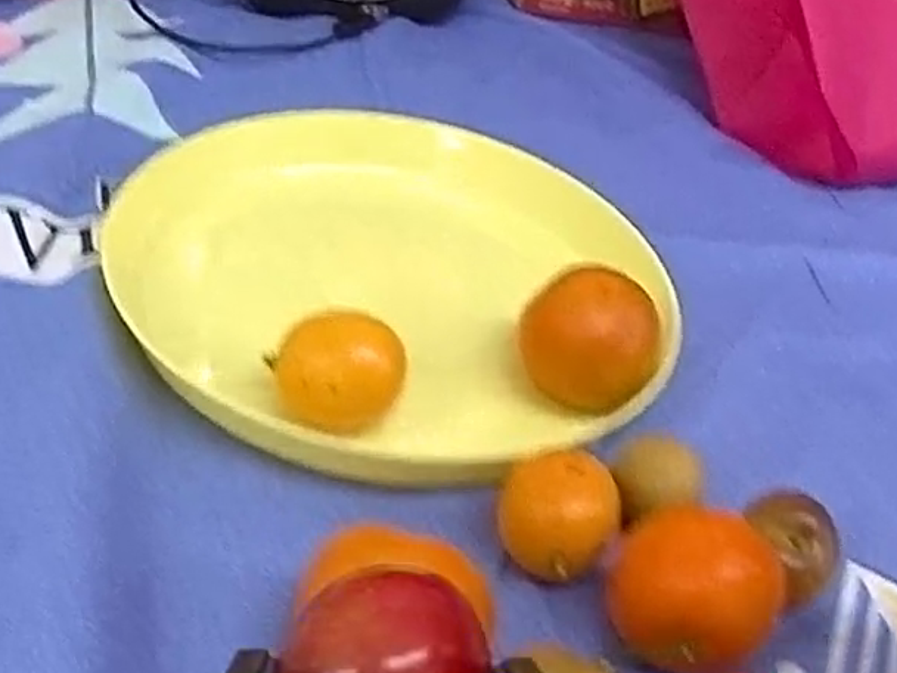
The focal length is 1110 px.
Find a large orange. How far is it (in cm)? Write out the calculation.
Position in the image: (692, 576)
Opposite edges: (630, 651), (753, 528)
Size in pixels = √((753 - 630)² + (651 - 528)²) = 174 px
Physical size ≈ 4.0 cm
Distance from the camera = focal length · physical size / size in pixels = 1110 · 4.0 / 174 = 25.5 cm
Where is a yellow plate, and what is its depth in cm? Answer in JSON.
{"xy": [266, 223], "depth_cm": 38.8}
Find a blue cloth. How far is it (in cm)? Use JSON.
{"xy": [52, 602], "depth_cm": 24.9}
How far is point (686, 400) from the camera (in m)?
0.351
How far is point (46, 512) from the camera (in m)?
0.270
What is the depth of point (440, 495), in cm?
29.9
